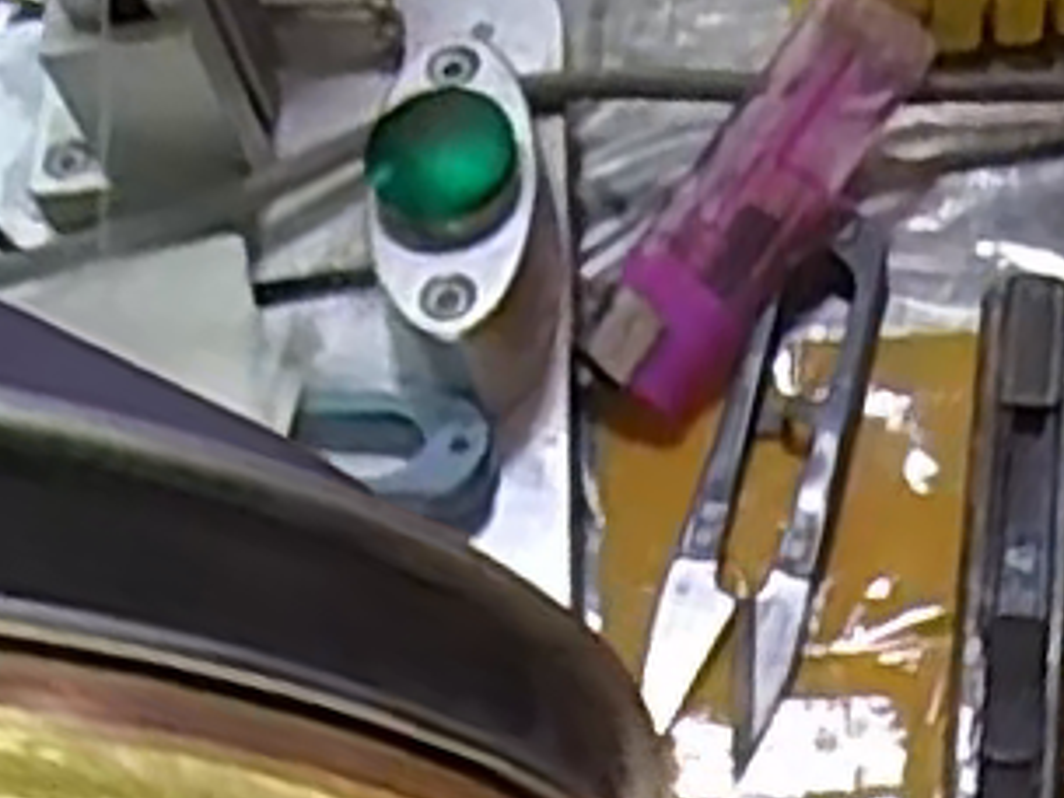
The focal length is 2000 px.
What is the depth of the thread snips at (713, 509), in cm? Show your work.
Endpoints: (887, 230), (733, 768)
Real size ≈ 9.2 cm
Apparent size = √((887 - 733)² + (768 - 230)²) = 560 px
Distance from the camera = focal length × real size / apparent size = 2000 × 9.2 / 560 = 32.9 cm
